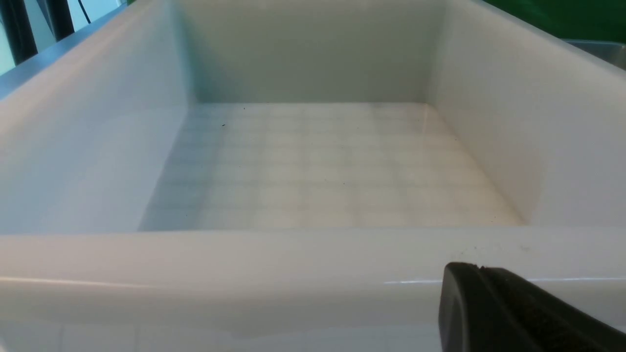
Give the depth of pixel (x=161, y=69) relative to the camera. 423mm.
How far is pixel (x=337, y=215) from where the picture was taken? 377mm.
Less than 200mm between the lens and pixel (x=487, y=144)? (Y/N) N.
